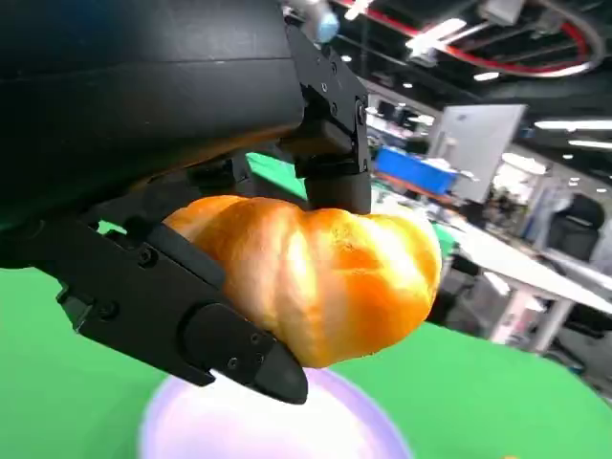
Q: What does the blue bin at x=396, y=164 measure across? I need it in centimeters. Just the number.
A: 6.9
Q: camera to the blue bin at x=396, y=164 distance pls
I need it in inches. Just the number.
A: 43.6
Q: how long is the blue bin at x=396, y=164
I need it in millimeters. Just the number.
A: 233
